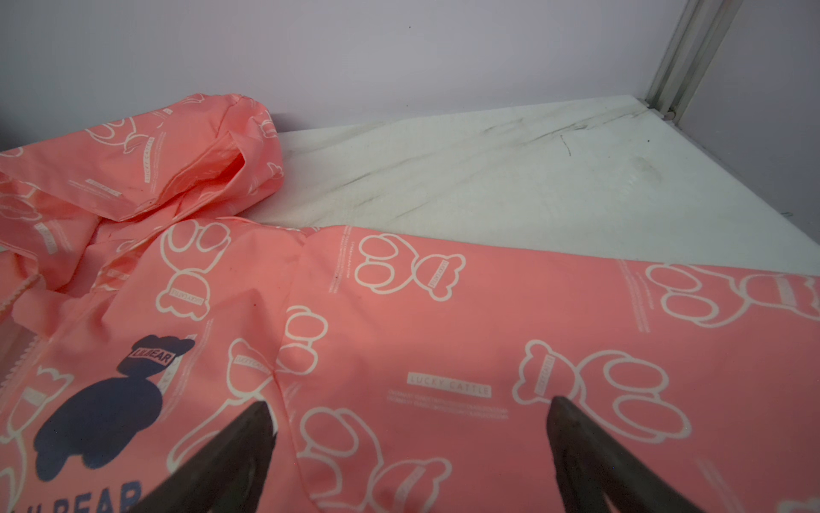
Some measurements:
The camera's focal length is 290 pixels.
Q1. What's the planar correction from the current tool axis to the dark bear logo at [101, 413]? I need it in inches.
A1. 5.4 in to the left; 1.2 in down

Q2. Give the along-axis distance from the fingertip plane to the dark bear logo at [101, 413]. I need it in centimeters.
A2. approximately 2.2 cm

